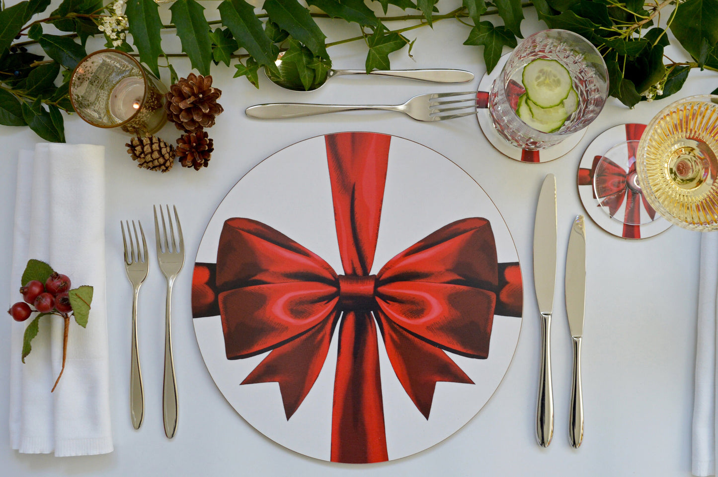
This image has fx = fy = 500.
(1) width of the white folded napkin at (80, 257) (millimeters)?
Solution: 80mm.
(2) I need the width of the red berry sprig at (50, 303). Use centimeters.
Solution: 7.0cm.
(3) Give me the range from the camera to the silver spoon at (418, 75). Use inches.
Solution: 17.6in.
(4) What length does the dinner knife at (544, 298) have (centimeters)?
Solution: 23.8cm.
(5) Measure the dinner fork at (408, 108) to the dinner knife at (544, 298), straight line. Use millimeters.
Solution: 207mm.
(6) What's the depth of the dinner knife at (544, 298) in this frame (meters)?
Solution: 0.440m.
